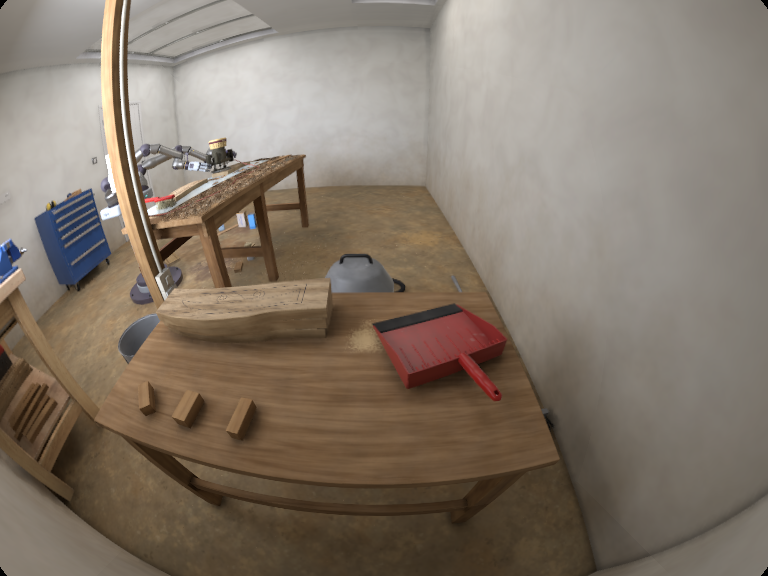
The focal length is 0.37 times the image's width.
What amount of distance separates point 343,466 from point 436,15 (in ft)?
14.775

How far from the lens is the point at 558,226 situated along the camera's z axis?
3.397 feet

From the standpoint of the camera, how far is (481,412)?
487mm

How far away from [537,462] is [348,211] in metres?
3.264

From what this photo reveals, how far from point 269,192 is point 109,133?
154.57 inches

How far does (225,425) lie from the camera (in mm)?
444

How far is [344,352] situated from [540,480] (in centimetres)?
93.4

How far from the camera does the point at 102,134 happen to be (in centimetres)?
204.6

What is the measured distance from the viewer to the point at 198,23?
6.457 feet

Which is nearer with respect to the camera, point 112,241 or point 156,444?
point 156,444

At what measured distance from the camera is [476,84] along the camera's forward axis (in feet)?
5.788

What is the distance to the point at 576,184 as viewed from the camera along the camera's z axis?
0.876 m

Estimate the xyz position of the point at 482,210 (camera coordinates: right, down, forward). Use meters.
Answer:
(0.725, -0.570, 1.969)

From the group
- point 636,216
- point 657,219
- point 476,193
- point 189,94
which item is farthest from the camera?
point 189,94

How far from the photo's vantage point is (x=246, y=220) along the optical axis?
299.5 centimetres

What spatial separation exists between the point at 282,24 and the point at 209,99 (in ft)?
6.049

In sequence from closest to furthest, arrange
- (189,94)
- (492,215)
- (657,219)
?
(657,219)
(492,215)
(189,94)

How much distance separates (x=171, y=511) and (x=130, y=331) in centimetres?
84.8

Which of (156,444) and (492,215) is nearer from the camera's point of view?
(156,444)

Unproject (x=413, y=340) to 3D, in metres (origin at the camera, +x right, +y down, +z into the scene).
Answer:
(0.068, 0.122, 0.653)

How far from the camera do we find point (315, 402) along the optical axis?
0.509 metres

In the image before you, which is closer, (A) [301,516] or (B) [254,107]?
(A) [301,516]

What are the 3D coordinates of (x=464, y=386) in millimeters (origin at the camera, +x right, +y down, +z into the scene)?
(163, 200, 542)
